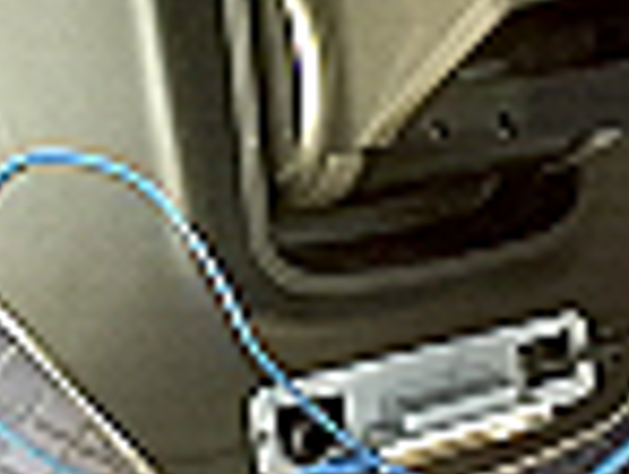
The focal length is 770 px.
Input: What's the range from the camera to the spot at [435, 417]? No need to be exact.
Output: It's about 43 centimeters away.
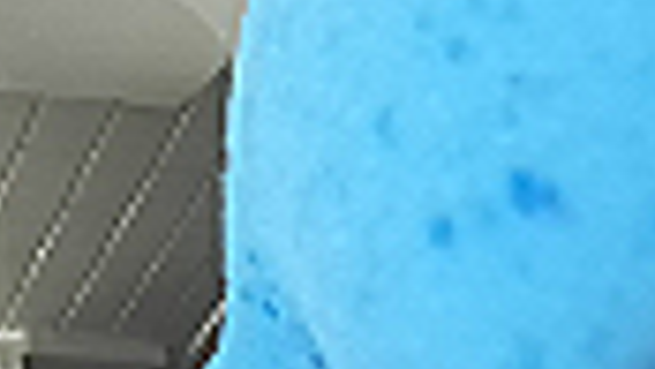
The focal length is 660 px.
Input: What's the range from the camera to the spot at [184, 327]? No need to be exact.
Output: It's about 106 centimeters away.
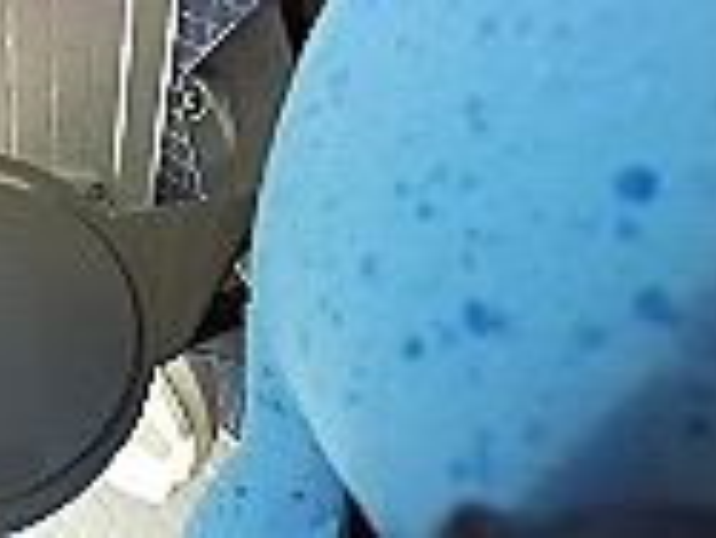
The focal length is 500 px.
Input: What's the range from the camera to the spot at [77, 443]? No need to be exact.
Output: It's about 18 centimeters away.
